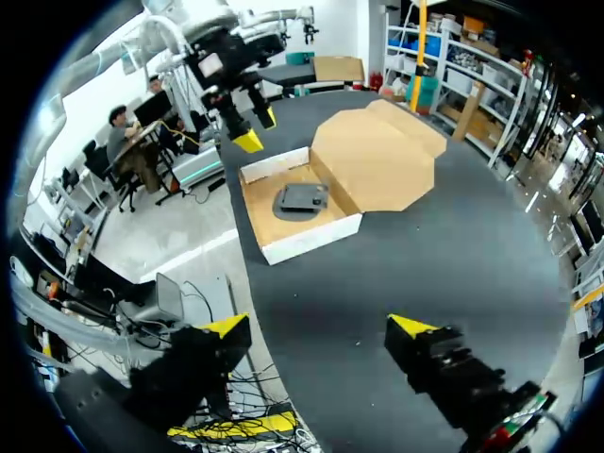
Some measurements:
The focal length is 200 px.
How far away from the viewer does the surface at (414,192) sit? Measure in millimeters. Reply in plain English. The surface at (414,192) appears at a camera distance of 250 mm.
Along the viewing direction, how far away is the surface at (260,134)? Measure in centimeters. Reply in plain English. Looking through the camera, the surface at (260,134) is about 50.0 cm away.
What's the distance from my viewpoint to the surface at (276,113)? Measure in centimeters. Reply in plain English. The surface at (276,113) has a depth from the camera of 58.5 cm.
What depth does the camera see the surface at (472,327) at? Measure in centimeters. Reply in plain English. Relative to the camera, the surface at (472,327) sits at a depth of 20.5 cm.
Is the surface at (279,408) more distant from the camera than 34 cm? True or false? True.
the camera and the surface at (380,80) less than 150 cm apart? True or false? False.
